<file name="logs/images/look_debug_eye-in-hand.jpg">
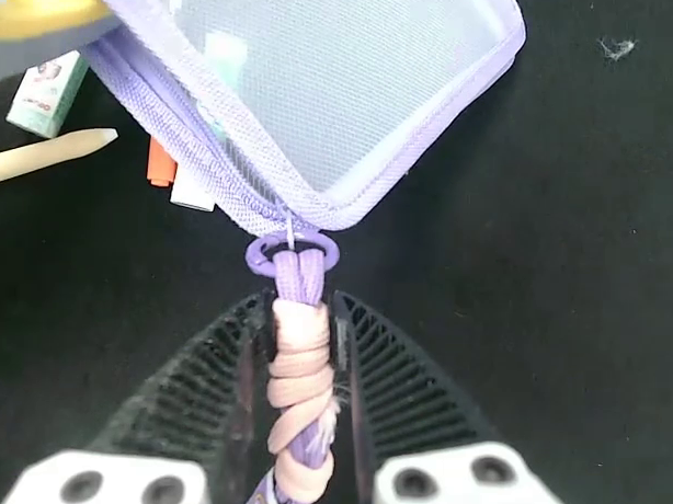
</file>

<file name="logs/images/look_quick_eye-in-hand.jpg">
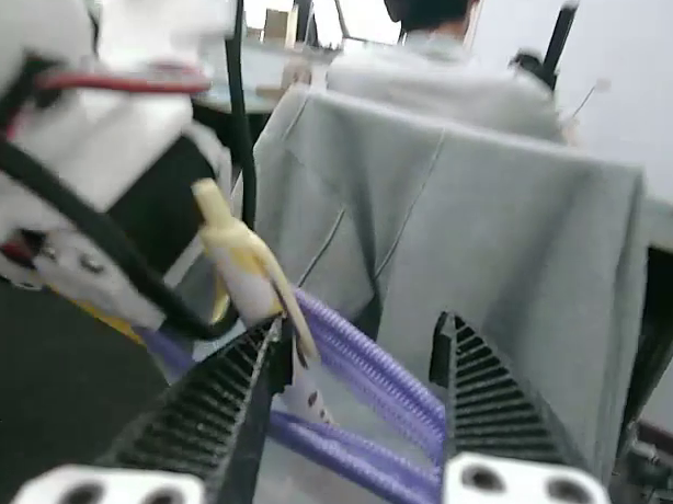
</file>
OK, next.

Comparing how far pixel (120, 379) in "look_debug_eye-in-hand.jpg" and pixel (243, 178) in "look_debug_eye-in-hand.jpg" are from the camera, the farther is pixel (120, 379) in "look_debug_eye-in-hand.jpg".
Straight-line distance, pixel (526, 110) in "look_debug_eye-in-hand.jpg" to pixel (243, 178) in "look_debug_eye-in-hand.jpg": 18.8 centimeters.
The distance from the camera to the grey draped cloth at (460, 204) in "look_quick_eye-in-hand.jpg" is 54.9 centimeters.
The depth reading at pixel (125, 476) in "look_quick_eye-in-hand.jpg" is 7.5 centimeters.
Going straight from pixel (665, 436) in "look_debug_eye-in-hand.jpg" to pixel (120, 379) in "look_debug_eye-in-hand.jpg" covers 31.3 centimeters.
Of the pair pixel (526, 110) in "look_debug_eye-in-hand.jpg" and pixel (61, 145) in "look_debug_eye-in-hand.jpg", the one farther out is pixel (526, 110) in "look_debug_eye-in-hand.jpg".
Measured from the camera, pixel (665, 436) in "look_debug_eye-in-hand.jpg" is 30.4 centimeters away.
